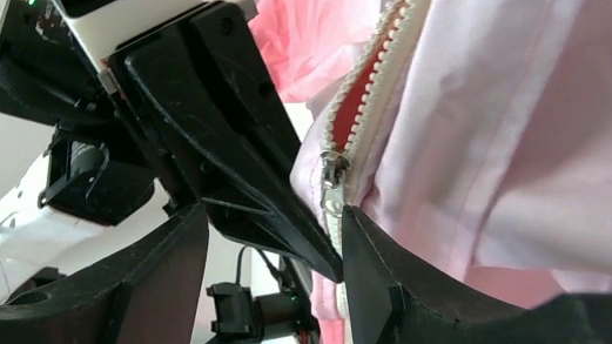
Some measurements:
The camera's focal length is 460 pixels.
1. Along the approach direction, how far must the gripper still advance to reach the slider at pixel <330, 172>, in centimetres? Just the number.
1.4
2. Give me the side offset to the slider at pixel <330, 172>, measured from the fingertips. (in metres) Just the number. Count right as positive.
0.019
